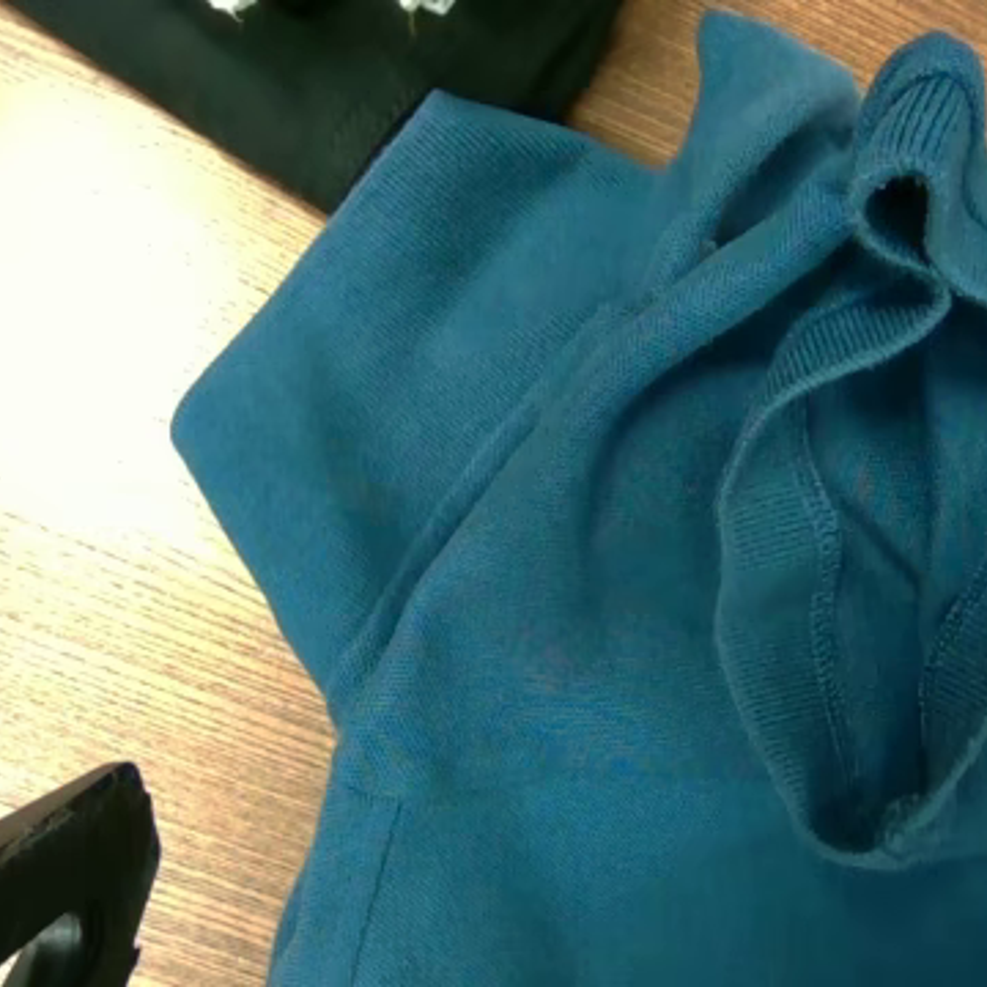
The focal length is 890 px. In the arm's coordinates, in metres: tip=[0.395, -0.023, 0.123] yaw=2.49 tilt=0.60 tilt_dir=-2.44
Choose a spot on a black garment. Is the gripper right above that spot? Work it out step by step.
Black garment: pixel (294, 80)
Going straight down, the gripper lands at: (517, 708)
Offset right in the image ≈ -0.055 m
Offset up in the image ≈ 0.144 m
Image right, in the arm's axes = (cos(yaw), sin(yaw)) = (cos(2.49), sin(2.49)) = (-0.795, 0.606)
Image up, in the arm's axes = (-sin(yaw), cos(yaw)) = (-0.606, -0.795)
Move = offset right * image right + offset up * image up = -0.055 * (-0.795, 0.606) + 0.144 * (-0.606, -0.795) = (-0.044, -0.148) m
Target = tip + move = (0.395, -0.023) + (-0.044, -0.148) = (0.351, -0.171) m
Distance to move = sqrt((-0.044)^2 + (-0.148)^2) = 0.154 m
Lined up (within 0.02 m)? 0.154 >= 0.02, so no
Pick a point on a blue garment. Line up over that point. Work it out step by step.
Blue garment: pixel (774, 511)
Going straight down, the gripper lands at: (517, 708)
Offset right in the image ≈ 0.046 m
Offset up in the image ≈ 0.040 m
Image right, in the arm's axes = (cos(yaw), sin(yaw)) = (cos(2.49), sin(2.49)) = (-0.795, 0.606)
Image up, in the arm's axes = (-sin(yaw), cos(yaw)) = (-0.606, -0.795)
Move = offset right * image right + offset up * image up = 0.046 * (-0.795, 0.606) + 0.040 * (-0.606, -0.795) = (-0.061, -0.004) m
Target = tip + move = (0.395, -0.023) + (-0.061, -0.004) = (0.334, -0.027) m
Distance to move = sqrt((-0.061)^2 + (-0.004)^2) = 0.061 m
Lined up already (within 0.02 m)? 0.061 >= 0.02, so no
